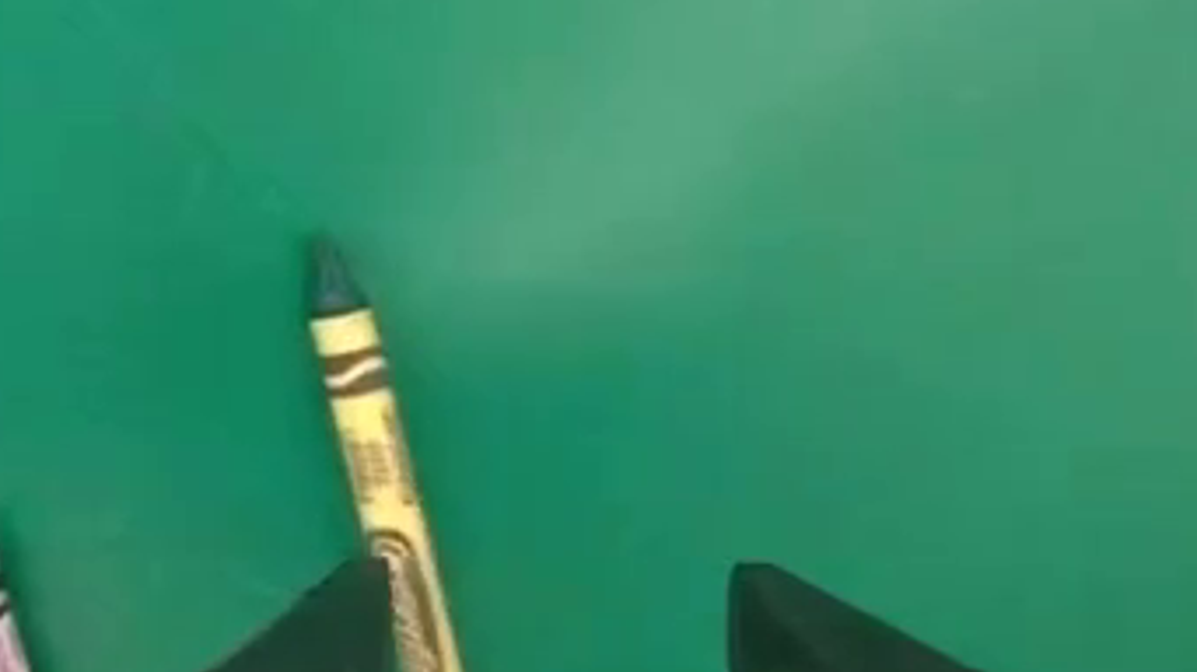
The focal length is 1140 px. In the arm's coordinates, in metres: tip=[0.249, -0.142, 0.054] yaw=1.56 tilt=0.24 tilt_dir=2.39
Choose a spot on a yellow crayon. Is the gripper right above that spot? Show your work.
Yellow crayon: at (393, 530)
Going straight down, the gripper lands at: (468, 473)
Error right in the image: about -0.012 m
Error up in the image: about -0.006 m
Image right, in the arm's axes = (cos(yaw), sin(yaw)) = (cos(1.56), sin(1.56)) = (0.011, 1.000)
Image up, in the arm's axes = (-sin(yaw), cos(yaw)) = (-1.000, 0.011)
Move = error right * image right + error up * image up = -0.012 * (0.011, 1.000) + (-0.006) * (-1.000, 0.011) = (0.006, -0.012) m
New position = tip + move = (0.249, -0.142) + (0.006, -0.012) = (0.255, -0.154) m
Length of the move = sqrt(0.006^2 + (-0.012)^2) = 0.013 m
Lined up (within 0.02 m)? 0.013 < 0.02, so yes
